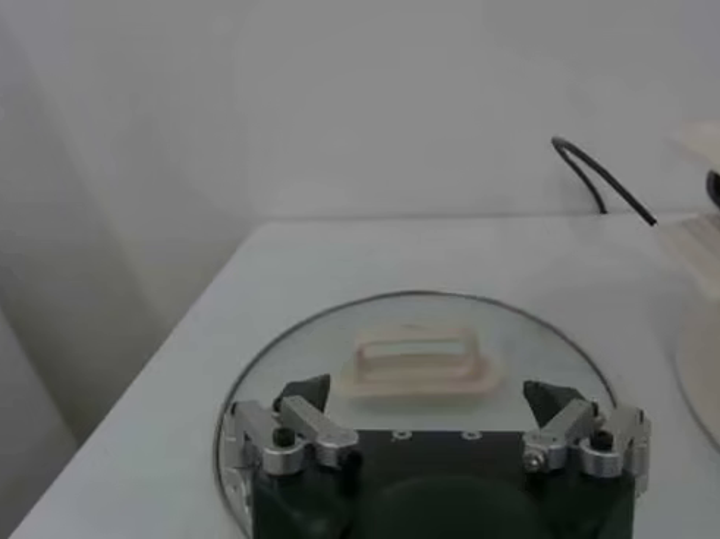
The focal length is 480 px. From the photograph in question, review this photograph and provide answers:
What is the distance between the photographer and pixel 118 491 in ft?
1.049

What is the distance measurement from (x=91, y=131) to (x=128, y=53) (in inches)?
4.44

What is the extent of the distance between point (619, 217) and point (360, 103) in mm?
341

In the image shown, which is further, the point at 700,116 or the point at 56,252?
the point at 56,252

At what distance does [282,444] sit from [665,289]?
419mm

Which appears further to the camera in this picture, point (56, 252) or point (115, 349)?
point (115, 349)

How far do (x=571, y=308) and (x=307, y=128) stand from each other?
0.362 m

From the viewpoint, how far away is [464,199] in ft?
1.963

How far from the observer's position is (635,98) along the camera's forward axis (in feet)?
1.681

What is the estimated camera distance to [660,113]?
51.7 cm

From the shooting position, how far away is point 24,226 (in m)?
0.699

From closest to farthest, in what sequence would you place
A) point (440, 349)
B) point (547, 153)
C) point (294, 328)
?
point (440, 349), point (294, 328), point (547, 153)

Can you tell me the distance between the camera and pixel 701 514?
0.808 ft

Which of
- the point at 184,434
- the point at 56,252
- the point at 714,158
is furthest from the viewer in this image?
the point at 56,252

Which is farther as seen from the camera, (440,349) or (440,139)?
(440,139)

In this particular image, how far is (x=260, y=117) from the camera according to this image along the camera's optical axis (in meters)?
0.584

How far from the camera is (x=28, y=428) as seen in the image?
25.34 inches

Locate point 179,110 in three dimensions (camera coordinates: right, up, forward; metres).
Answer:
(-0.212, 0.189, 0.592)

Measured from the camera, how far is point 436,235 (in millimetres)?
565

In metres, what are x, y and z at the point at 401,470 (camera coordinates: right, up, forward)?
(0.012, -0.059, 0.140)

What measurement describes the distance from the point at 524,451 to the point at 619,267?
1.284 feet

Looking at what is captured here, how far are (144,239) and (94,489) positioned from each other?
16.67 inches

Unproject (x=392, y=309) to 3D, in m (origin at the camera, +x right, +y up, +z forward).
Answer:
(0.030, -0.036, 0.435)
